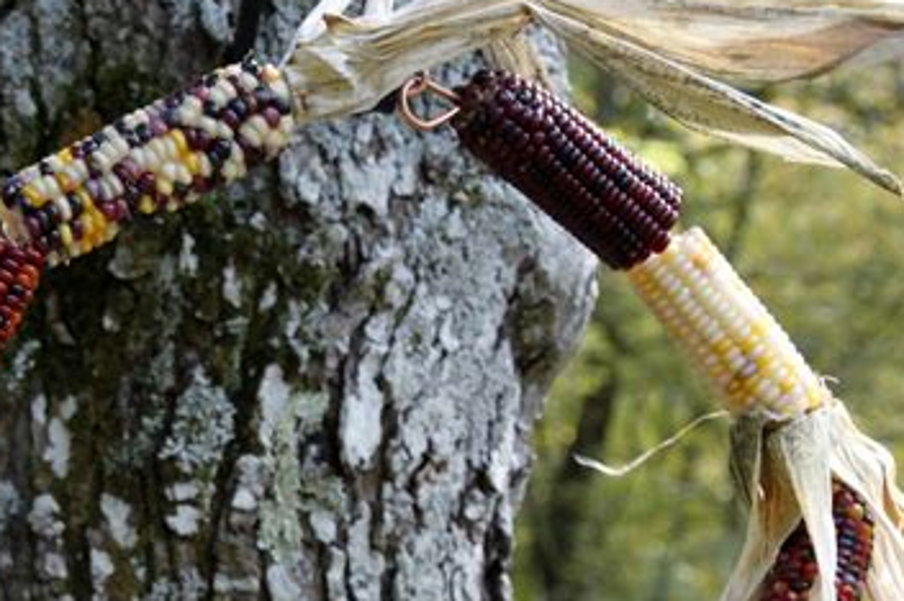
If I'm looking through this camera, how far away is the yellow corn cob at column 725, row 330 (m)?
1.148 meters.
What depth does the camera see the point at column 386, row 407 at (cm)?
124.7 centimeters.
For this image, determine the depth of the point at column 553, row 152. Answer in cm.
111.9 centimeters.
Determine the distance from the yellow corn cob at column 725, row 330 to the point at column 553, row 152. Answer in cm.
10.2 centimeters.
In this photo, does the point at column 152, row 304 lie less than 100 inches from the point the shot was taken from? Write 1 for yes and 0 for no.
1
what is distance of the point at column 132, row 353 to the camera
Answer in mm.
1212 millimeters.
